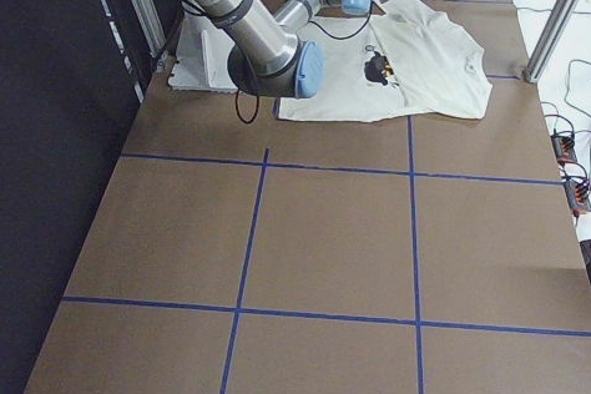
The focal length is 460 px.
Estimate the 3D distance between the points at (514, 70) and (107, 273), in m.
1.302
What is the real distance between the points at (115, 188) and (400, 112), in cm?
81.5
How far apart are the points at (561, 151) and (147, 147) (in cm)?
120.3
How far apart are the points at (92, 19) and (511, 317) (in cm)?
121.7
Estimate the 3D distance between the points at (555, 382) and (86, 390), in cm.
95.0
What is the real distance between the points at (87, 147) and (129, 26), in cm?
40.4
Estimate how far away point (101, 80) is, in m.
1.209
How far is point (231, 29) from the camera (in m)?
0.789
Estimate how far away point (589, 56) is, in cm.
167.7
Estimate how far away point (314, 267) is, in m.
1.084
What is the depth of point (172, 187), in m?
1.213
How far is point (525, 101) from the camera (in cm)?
139.6
